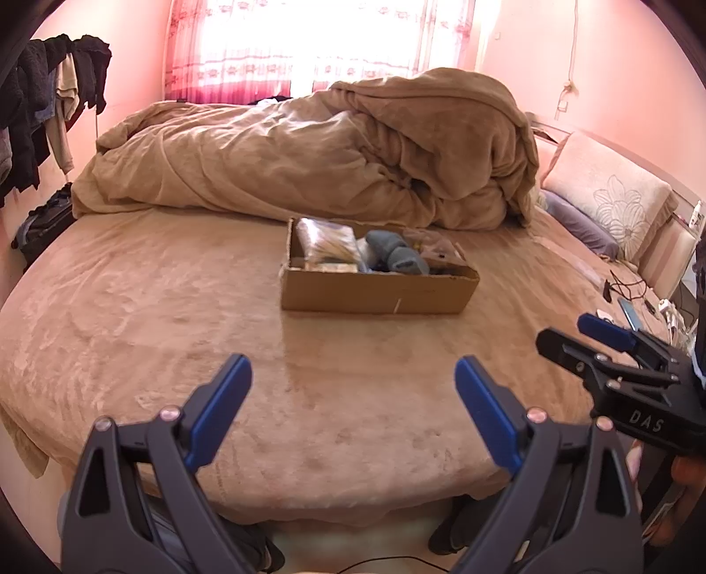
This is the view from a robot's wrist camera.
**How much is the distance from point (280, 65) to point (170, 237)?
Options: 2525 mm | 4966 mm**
2525 mm

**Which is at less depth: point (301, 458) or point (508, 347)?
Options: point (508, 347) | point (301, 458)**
point (301, 458)

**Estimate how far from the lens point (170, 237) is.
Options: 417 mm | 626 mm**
417 mm

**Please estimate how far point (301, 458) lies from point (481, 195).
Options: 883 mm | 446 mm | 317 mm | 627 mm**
627 mm

